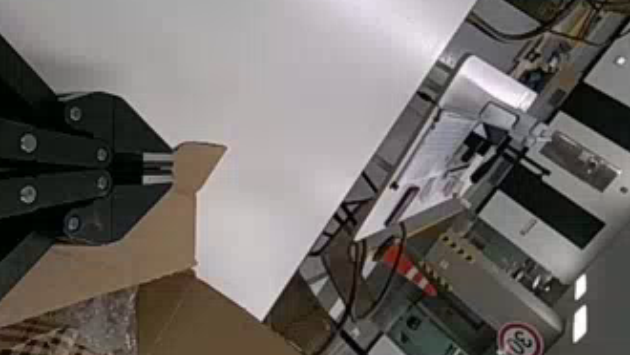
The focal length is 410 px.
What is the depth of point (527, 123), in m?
1.357
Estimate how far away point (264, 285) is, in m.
0.615
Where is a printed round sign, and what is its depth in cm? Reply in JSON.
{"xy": [518, 336], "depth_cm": 441.0}
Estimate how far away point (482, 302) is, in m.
7.702
